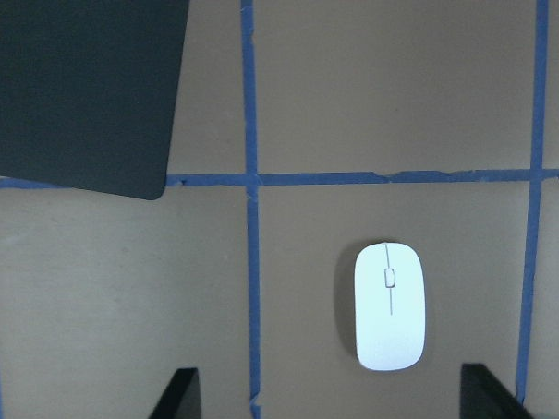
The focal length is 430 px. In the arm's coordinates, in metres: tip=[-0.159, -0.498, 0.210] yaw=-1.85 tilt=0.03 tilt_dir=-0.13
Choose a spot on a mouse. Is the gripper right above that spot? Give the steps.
Mouse: pixel (389, 285)
Going straight down, the gripper lands at: (311, 266)
Error right in the picture: about 0.064 m
Error up in the picture: about -0.013 m
Picture right, in the arm's axes = (cos(yaw), sin(yaw)) = (cos(-1.85), sin(-1.85)) = (-0.276, -0.961)
Picture up, in the arm's axes = (-sin(yaw), cos(yaw)) = (0.961, -0.276)
Move = error right * picture right + error up * picture up = 0.064 * (-0.276, -0.961) + (-0.013) * (0.961, -0.276) = (-0.030, -0.058) m
New position = tip + move = (-0.159, -0.498) + (-0.030, -0.058) = (-0.189, -0.556) m
Distance to move = sqrt((-0.030)^2 + (-0.058)^2) = 0.065 m
Lined up (within 0.02 m)? 0.065 >= 0.02, so no
